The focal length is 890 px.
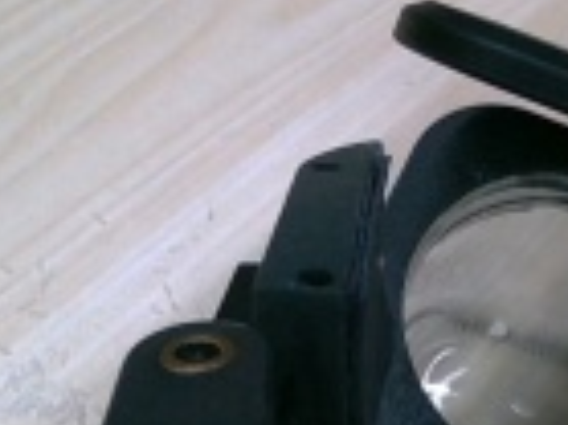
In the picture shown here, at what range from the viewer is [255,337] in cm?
8.0

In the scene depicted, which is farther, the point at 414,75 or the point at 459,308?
the point at 414,75

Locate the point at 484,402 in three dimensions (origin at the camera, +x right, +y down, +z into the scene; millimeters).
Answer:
(50, 47, 215)

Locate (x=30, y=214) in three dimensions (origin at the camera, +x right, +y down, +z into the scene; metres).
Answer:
(-0.065, 0.001, 0.249)

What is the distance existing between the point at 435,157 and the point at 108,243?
11.9 centimetres

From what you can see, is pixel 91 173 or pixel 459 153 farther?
pixel 91 173

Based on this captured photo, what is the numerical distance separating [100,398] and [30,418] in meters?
0.02

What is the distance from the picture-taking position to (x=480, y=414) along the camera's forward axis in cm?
21.4

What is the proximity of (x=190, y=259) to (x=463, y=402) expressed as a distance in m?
0.08

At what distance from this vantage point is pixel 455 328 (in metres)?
0.23

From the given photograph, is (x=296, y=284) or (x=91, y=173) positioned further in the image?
(x=91, y=173)

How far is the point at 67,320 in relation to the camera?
9.14 inches

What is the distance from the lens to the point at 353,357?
0.08 meters

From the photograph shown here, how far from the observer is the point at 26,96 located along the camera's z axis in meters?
0.27

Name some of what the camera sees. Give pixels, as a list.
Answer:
- clear jar (504, 406)

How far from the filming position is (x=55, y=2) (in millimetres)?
287

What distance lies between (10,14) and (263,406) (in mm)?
240

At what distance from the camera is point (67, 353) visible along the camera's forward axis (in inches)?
8.97
